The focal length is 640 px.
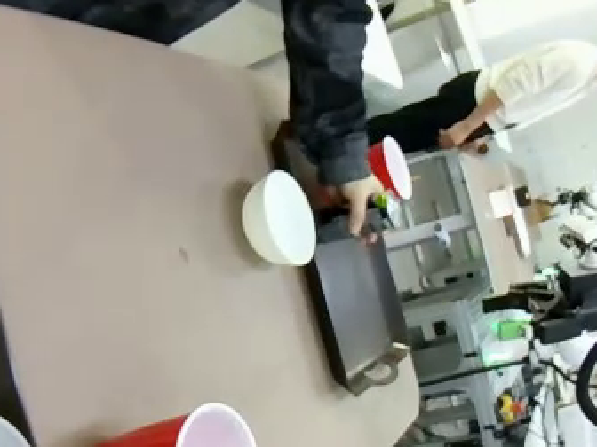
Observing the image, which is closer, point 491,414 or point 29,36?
point 29,36

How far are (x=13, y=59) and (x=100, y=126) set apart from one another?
10.8cm

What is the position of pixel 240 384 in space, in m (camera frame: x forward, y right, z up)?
(0.662, -0.060, -0.169)

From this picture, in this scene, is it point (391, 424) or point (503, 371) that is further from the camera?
point (503, 371)

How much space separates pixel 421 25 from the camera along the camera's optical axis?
14.192 feet

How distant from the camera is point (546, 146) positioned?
465.0 centimetres

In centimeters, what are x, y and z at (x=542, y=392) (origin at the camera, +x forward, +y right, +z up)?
(261.9, 107.5, -72.9)

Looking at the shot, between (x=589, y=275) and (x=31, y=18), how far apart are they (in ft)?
2.317

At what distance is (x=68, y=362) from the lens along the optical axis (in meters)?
0.466

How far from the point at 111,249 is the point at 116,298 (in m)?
0.044

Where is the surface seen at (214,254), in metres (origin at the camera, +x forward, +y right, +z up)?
(0.682, -0.090, -0.033)

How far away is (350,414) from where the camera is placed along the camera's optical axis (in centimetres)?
87.9

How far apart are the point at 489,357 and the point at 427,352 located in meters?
0.327

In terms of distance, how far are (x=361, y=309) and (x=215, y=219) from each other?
1.213ft

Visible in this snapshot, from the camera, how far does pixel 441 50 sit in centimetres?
424.5

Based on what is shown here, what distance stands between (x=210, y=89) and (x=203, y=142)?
83mm

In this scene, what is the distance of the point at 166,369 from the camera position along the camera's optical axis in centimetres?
56.4

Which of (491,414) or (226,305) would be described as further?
(491,414)

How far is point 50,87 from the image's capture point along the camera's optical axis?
0.526 meters

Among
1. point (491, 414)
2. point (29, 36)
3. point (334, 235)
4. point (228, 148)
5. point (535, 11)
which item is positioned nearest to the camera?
point (29, 36)

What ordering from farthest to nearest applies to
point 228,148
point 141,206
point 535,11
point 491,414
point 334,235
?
1. point 535,11
2. point 491,414
3. point 334,235
4. point 228,148
5. point 141,206

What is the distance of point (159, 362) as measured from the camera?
0.557 meters

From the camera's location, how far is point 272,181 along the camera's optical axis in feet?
2.416
